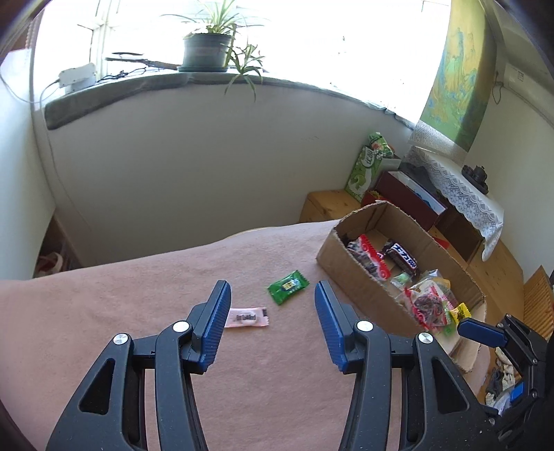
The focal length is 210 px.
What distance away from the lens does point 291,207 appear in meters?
0.89

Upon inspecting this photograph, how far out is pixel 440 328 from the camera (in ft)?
0.59

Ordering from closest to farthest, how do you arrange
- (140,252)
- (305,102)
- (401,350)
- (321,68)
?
(401,350) → (305,102) → (140,252) → (321,68)

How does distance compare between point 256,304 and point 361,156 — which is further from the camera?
point 361,156

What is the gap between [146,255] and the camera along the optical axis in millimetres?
701

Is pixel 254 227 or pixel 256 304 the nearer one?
pixel 256 304

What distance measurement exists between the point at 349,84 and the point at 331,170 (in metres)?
1.11

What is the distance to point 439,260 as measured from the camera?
26.5 centimetres

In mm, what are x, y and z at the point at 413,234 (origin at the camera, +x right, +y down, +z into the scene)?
(233, 6, 297)

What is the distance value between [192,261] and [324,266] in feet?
0.55

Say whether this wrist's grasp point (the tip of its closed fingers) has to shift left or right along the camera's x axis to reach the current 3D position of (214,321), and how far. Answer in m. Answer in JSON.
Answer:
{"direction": "left", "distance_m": 0.025}

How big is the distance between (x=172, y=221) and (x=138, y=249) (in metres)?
0.18

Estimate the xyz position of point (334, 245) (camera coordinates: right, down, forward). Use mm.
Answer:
(70, 16, 237)

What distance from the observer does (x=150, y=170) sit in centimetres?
50.8

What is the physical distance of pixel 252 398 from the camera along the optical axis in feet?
0.49

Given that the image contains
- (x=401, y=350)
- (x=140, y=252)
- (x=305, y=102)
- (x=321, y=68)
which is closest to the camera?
(x=401, y=350)

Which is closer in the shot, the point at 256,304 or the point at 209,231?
the point at 256,304

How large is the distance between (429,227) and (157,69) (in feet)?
4.08

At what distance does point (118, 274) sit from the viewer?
205mm

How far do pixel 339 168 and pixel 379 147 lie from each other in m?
0.20

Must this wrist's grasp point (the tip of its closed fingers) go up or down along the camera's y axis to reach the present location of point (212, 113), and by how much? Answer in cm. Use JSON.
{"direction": "up", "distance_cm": 34.7}

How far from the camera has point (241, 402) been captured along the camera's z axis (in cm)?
14.5

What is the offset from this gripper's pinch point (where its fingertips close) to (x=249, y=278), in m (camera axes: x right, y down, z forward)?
(-0.027, 0.022, 0.117)

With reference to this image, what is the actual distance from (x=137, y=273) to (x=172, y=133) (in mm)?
413

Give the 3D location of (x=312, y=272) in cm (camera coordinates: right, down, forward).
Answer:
(5.1, 5.4, 26.7)

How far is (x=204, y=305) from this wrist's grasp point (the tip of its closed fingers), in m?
0.05

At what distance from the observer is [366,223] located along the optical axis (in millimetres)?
324
